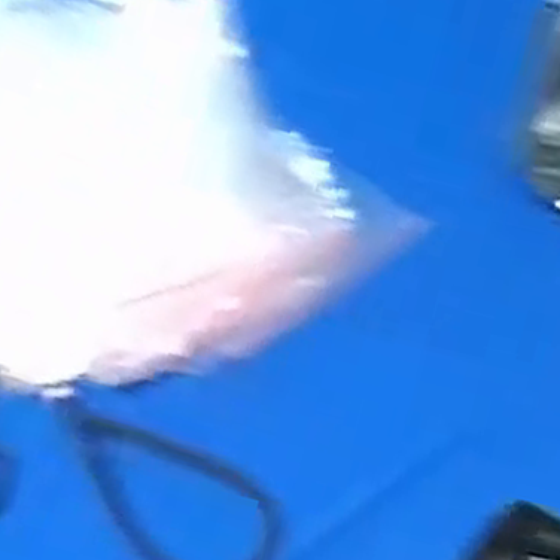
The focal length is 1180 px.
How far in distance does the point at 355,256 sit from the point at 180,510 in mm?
185

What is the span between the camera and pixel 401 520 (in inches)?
23.64

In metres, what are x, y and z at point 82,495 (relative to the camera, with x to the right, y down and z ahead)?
(-0.105, 0.115, 0.638)

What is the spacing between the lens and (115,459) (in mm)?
650

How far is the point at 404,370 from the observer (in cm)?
68.4

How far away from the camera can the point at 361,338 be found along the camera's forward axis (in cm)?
68.8

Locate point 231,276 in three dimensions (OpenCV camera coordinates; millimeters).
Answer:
(-27, -1, 701)

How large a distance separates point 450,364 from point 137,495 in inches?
7.65

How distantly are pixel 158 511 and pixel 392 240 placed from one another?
8.36 inches

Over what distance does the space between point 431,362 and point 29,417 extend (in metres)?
0.228

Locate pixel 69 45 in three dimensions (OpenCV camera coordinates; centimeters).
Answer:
(-14.0, -15.6, 83.8)

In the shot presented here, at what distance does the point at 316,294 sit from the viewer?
27.46 inches

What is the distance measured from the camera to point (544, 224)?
70.6 centimetres

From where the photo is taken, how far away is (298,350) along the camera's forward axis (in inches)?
26.96

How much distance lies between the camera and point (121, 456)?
650 mm

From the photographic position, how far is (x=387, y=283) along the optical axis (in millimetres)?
697
